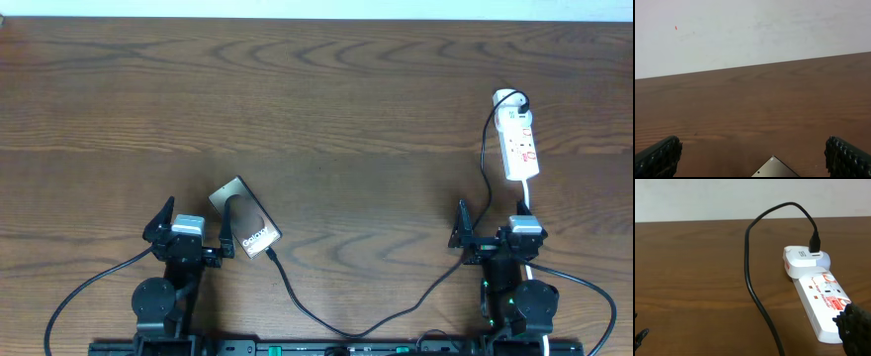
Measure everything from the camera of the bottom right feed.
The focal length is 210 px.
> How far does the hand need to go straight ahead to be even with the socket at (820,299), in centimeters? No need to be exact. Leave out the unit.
18
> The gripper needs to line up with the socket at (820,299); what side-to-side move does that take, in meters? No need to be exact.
0.13 right
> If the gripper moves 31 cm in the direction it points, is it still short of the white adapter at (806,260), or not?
nope
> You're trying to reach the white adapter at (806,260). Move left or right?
right
